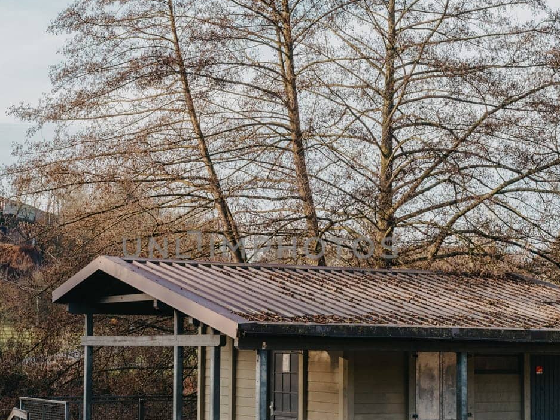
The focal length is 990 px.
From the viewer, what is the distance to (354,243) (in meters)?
19.7

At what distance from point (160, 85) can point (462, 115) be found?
19.9 ft

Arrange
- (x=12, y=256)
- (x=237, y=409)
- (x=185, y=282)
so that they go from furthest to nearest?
(x=12, y=256)
(x=237, y=409)
(x=185, y=282)

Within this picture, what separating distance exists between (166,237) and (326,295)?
754 centimetres

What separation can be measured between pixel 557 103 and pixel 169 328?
9.54 m

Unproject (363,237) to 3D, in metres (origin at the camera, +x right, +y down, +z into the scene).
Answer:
(1.65, 0.55, 19.60)

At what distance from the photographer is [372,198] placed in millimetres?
18766

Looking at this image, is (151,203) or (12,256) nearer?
(151,203)

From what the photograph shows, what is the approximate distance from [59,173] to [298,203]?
15.7 feet

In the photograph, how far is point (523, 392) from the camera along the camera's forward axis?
45.7ft

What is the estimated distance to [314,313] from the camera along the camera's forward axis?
1163cm

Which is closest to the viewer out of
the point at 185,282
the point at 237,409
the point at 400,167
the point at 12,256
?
the point at 185,282

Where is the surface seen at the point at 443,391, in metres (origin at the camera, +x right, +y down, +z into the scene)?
(2.20, 2.45, 13.34)

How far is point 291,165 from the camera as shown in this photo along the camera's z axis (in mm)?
20179

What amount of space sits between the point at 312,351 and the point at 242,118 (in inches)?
315

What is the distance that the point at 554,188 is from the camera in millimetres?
19038

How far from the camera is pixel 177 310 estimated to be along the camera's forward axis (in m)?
11.9

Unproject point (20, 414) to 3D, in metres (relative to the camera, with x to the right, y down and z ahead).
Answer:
(-4.01, 3.16, 15.11)

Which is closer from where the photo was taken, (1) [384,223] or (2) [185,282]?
(2) [185,282]

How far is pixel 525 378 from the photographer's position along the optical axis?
548 inches

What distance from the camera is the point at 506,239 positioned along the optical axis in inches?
731

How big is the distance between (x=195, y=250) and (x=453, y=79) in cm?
618

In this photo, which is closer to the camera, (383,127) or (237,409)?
(237,409)
